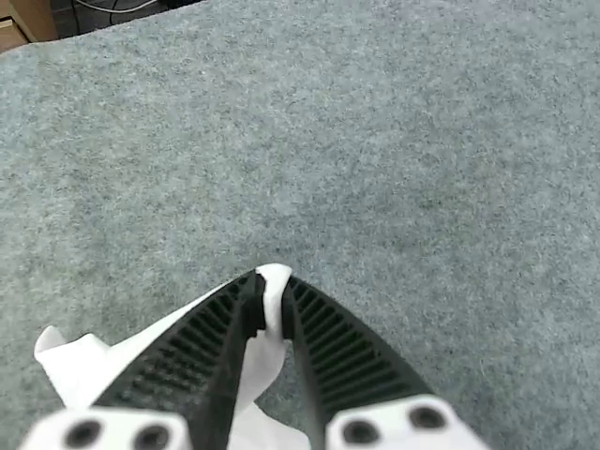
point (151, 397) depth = 8 centimetres
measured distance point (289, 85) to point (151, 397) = 22 centimetres
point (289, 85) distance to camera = 27 centimetres
